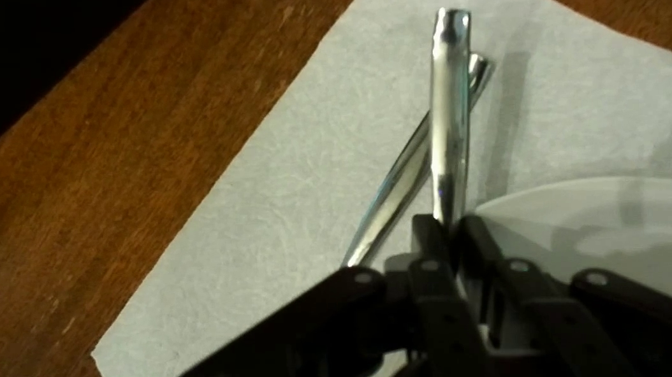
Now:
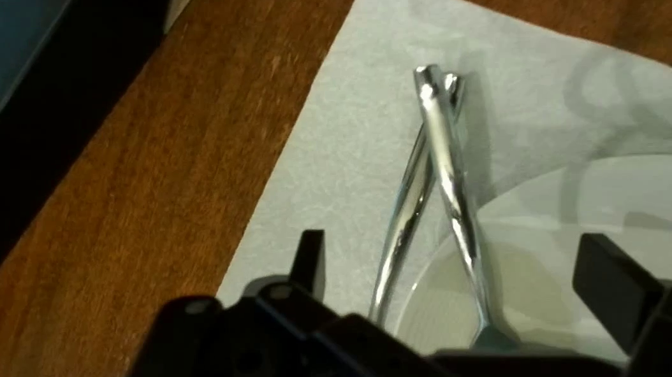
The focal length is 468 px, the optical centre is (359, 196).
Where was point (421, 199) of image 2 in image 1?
[409, 190]
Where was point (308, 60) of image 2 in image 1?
[323, 15]
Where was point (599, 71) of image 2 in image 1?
[652, 80]
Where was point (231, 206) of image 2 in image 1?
[203, 158]
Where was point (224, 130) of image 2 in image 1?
[217, 75]
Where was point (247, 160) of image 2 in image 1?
[233, 112]
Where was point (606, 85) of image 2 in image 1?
[657, 98]
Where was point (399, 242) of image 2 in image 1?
[373, 233]
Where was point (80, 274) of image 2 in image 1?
[34, 199]
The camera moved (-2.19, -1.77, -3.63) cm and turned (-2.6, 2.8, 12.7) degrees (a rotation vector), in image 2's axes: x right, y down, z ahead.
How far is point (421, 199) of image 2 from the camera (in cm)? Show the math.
Match in image 1: (409, 190)
Lens distortion: small
Without the rotation = (409, 190) rotated by (2.6, -2.8, -12.7) degrees = (381, 161)
Disparity in x = 381 − 421 = -40 px
Pixels from centre = 381 − 359 = 22 px
Depth = (focal length × move right − pixels from centre × move ahead) ÷ disparity = (468 × (-2.19) − 22 × (-3.63)) ÷ (-40) = (-1024.92 − (-79.86)) ÷ (-40) = -945.06 ÷ (-40) = 23.6 cm
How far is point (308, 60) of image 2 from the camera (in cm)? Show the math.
Match in image 1: (323, 15)
Lens distortion: small
Without the rotation = (323, 15) rotated by (2.6, -2.8, -12.7) degrees = (257, 4)
Disparity in y = 4 − 60 = -56 px
Pixels from centre = 4 − 196 = -192 px
Depth = (focal length × move down − pixels from centre × move ahead) ÷ disparity = (468 × (-1.77) − (-192) × (-3.63)) ÷ (-56) = (-828.36 − 696.96) ÷ (-56) = -1525.32 ÷ (-56) = 27.2 cm
